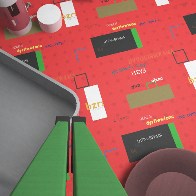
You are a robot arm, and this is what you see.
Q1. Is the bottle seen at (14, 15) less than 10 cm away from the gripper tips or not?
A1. No.

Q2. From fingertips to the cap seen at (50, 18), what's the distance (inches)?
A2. 10.2 in.

